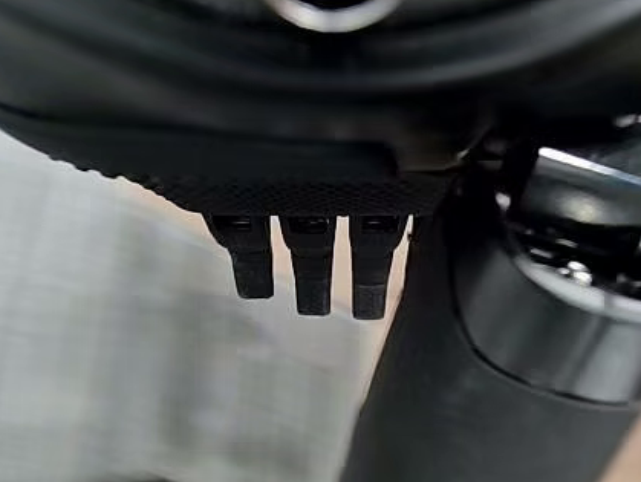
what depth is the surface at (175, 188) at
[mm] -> about 86 millimeters
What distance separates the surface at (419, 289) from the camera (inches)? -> about 2.6 inches
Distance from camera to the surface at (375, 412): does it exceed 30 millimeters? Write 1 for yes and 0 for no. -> 1
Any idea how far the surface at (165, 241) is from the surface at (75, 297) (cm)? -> about 12.5 centimeters
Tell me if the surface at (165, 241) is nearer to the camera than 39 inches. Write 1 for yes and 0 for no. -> 1
